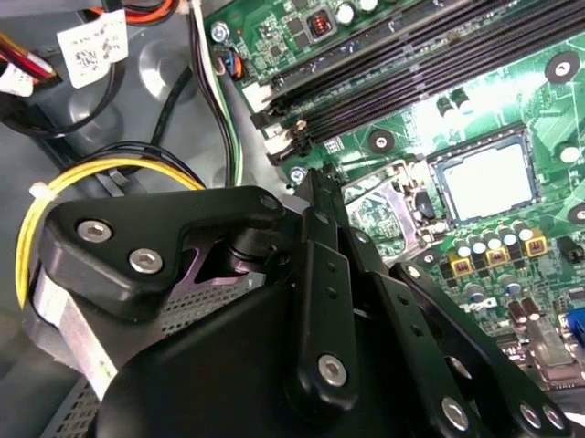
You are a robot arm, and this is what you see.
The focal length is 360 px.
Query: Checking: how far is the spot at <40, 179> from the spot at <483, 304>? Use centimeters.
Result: Roughly 26cm.
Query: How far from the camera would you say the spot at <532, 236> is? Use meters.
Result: Depth: 0.18m.
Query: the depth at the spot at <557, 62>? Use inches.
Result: It's roughly 6in from the lens.
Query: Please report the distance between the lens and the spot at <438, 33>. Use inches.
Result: Close to 5in.
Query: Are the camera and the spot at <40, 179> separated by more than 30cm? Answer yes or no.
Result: no
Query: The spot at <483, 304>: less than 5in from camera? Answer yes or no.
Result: no
